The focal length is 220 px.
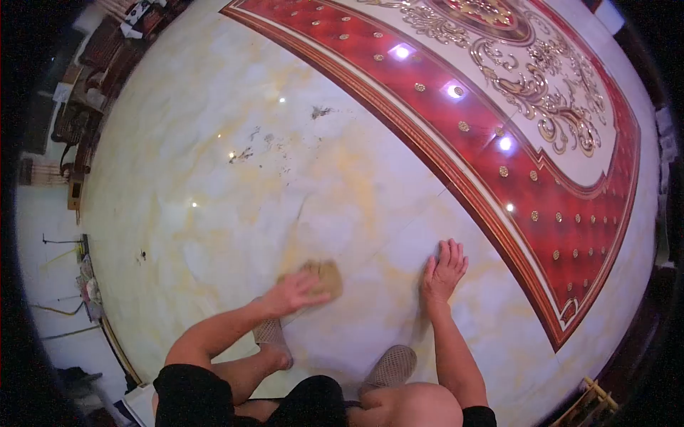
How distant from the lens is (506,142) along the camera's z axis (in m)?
0.466

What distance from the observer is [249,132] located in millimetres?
592

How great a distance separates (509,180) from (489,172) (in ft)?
0.221

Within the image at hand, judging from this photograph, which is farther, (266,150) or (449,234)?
(266,150)

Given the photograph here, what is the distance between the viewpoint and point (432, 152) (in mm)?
503

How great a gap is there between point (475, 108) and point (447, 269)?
43.1cm

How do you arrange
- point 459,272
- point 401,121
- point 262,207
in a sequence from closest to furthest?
1. point 459,272
2. point 401,121
3. point 262,207

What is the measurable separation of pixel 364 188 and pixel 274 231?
0.874 feet

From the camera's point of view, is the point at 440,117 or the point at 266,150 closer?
the point at 440,117

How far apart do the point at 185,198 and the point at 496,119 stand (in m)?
1.038

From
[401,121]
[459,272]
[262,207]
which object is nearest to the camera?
[459,272]

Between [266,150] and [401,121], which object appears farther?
[266,150]

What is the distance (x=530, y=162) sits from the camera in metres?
0.450

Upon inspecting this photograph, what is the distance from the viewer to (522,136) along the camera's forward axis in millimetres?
457

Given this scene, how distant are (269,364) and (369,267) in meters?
0.409

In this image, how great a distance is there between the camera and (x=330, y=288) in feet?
1.656

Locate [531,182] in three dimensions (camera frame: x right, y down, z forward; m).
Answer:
(0.509, -0.082, 0.454)

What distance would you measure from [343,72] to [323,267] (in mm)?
538

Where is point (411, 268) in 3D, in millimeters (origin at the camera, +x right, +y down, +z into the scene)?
(145, 135, 498)

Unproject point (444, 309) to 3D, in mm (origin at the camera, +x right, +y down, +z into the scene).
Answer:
(209, 215, 415)

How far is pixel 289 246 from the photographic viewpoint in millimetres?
559

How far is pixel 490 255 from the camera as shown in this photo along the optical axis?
46.3 centimetres

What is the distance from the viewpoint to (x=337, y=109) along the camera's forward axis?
1.779 ft
